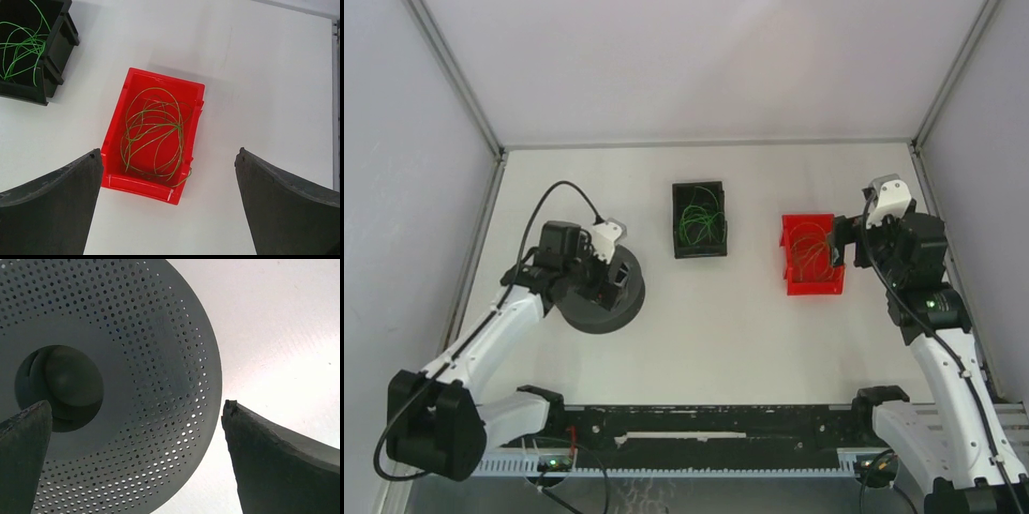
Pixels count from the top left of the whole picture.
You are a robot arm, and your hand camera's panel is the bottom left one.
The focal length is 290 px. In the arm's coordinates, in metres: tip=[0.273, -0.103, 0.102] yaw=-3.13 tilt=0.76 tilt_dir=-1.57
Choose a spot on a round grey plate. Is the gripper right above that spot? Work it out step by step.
Round grey plate: at (122, 310)
Spot straight below the gripper: (136, 394)
Offset right in the image ≈ -0.007 m
Offset up in the image ≈ 0.051 m
Image right, in the arm's axes = (cos(yaw), sin(yaw)) = (cos(-3.13), sin(-3.13)) = (-1.000, -0.012)
Image up, in the arm's axes = (-sin(yaw), cos(yaw)) = (0.012, -1.000)
Move = offset right × image right + offset up × image up = -0.007 × (-1.000, -0.012) + 0.051 × (0.012, -1.000) = (0.008, -0.051) m
Goal = tip + move = (0.273, -0.103) + (0.008, -0.051) = (0.281, -0.154) m
Distance to move = √(0.008² + (-0.051)²) = 0.052 m
Lined up (within 0.02 m)? 0.052 ≥ 0.02, so no
